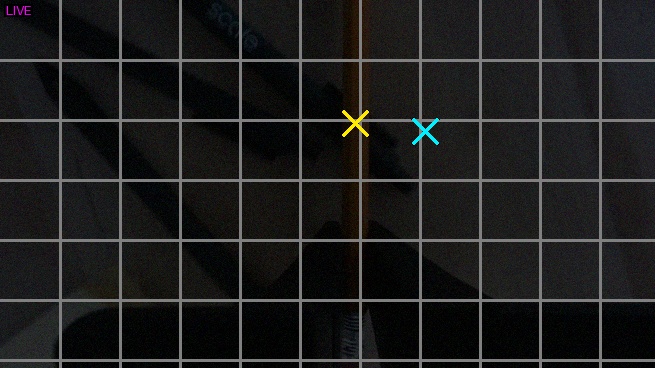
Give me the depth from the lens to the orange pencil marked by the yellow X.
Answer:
The orange pencil marked by the yellow X appears at a camera distance of 3.7 in.
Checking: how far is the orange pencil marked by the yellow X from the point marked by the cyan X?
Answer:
The point marked by the cyan X lies at a distance from the orange pencil marked by the yellow X of about 1.2 in.
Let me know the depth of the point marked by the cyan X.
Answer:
Seen from the camera, the point marked by the cyan X lies at a depth of 4.4 in.
